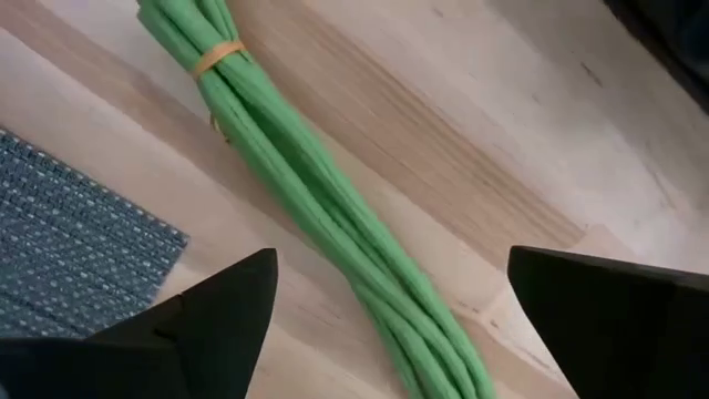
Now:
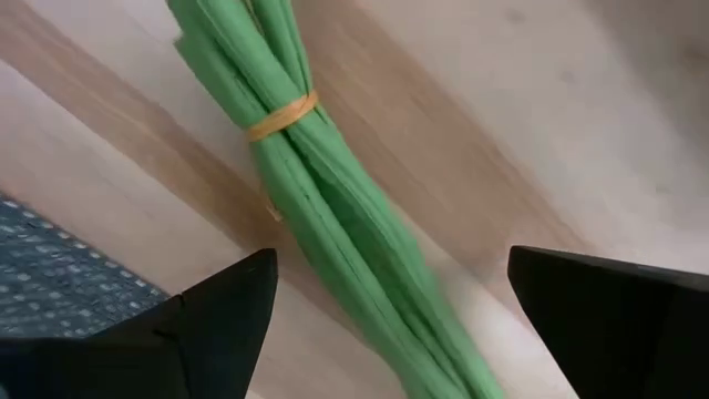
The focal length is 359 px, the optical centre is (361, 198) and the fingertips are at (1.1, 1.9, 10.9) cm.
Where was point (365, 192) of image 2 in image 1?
[280, 110]
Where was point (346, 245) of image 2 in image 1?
[272, 151]
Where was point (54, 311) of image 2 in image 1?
[81, 239]
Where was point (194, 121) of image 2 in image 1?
[168, 81]
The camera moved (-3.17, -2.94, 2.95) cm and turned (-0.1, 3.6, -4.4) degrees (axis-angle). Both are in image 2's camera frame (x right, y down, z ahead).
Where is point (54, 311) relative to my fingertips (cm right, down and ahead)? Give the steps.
Same point in image 1: (81, 239)
Lens distortion: small
Corrected for the turn = (81, 239) rotated by (0.1, -3.6, 4.4) degrees = (40, 217)
Parallax in y = 217 − 311 = -94 px
Pixels from centre = 217 − 198 = 19 px
Depth = (focal length × move down − pixels from centre × move ahead) / parallax = (359 × (-2.94) − 19 × 2.95) / (-94) = (-1055.46 − 56.05) / (-94) = -1111.51 / (-94) = 11.8 cm
Right of the camera = (x − centre x) × depth / focal length = (54 − 361) × 11.8 / 359 = -10.1 cm
Down from the camera = (y − centre y) × depth / focal length = (311 − 198) × 11.8 / 359 = 3.7 cm
From the fingertips = (right, down, depth) − fingertips = (-10.1, 3.7, 11.8) − (1.1, 1.9, 10.9) = (-11.2, 1.8, 0.9) cm
If I closed now, would that point be between the fingertips? no
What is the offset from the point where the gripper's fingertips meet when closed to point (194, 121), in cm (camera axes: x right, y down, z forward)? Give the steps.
Same point in image 1: (168, 81)
Lens distortion: small
Corrected for the turn = (168, 81) rotated by (0.1, -3.6, 4.4) degrees = (148, 60)
Parallax in y = 60 − 121 = -61 px
Pixels from centre = 60 − 198 = -138 px
Depth = (focal length × move down − pixels from centre × move ahead) / parallax = (359 × (-2.94) − (-138) × 2.95) / (-61) = (-1055.46 − (-407.1)) / (-61) = -648.36 / (-61) = 10.6 cm
Right of the camera = (x − centre x) × depth / focal length = (194 − 361) × 10.6 / 359 = -4.9 cm
Down from the camera = (y − centre y) × depth / focal length = (121 − 198) × 10.6 / 359 = -2.3 cm
From the fingertips = (right, down, depth) − fingertips = (-4.9, -2.3, 10.6) − (1.1, 1.9, 10.9) = (-6.0, -4.2, -0.3) cm
If I closed now, would that point be between the fingertips? no
